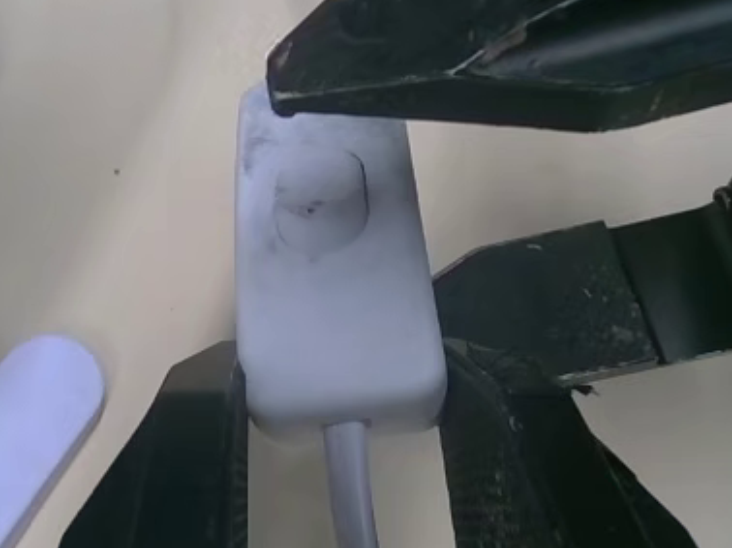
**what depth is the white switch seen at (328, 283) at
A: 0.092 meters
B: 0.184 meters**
A

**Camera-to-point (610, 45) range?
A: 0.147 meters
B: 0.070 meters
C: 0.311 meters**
B

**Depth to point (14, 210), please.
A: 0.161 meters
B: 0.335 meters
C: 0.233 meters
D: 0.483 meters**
C

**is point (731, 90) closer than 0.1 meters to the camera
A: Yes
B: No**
A

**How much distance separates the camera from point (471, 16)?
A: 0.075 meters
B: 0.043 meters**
A

